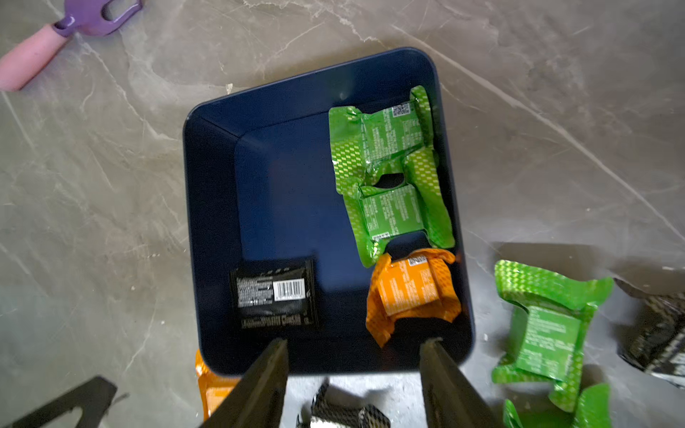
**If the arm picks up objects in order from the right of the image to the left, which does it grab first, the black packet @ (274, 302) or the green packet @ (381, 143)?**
the green packet

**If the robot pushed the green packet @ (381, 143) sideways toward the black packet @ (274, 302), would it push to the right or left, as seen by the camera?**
left

